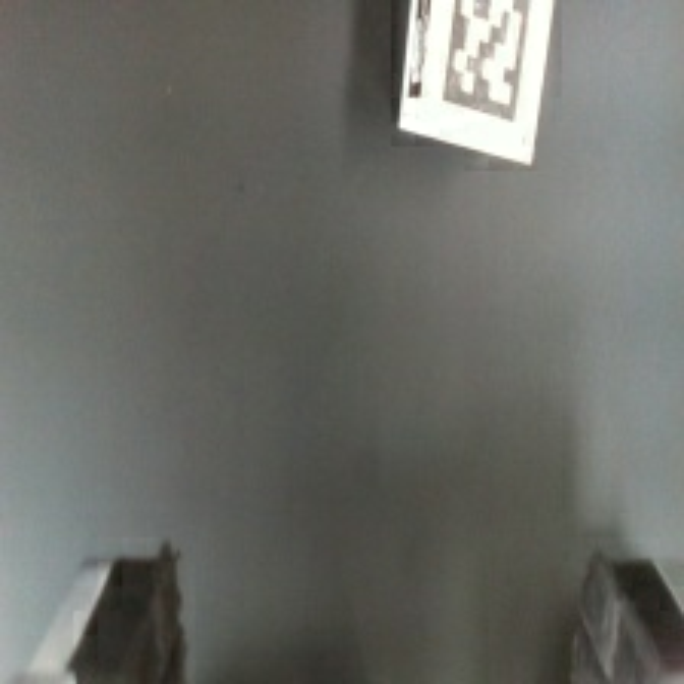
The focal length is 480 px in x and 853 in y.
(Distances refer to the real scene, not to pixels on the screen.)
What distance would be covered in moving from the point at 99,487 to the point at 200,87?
0.275 ft

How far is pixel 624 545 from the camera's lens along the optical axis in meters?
0.181

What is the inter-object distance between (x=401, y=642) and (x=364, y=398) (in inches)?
2.23

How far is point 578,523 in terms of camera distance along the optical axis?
0.587 ft

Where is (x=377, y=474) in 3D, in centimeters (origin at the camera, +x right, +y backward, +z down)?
(1.1, -17.1, 2.8)

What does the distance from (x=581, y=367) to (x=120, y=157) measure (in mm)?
159

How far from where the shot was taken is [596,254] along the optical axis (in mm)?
165

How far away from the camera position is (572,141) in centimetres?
15.8

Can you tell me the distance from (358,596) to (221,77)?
0.112 m

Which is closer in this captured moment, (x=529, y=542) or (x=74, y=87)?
(x=74, y=87)

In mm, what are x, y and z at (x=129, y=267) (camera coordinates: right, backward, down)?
(-70, -156, -13)

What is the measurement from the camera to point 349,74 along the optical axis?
0.151 metres

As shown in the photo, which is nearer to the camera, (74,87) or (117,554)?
(74,87)

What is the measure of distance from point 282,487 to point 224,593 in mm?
31

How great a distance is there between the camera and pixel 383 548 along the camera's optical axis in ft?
0.576

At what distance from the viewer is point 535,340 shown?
0.168 m

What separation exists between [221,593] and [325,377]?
2.33 inches

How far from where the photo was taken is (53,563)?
169 mm

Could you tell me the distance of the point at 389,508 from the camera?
0.173 metres

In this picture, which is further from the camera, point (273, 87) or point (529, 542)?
point (529, 542)

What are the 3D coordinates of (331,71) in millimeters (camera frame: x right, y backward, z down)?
(-5, -151, -47)
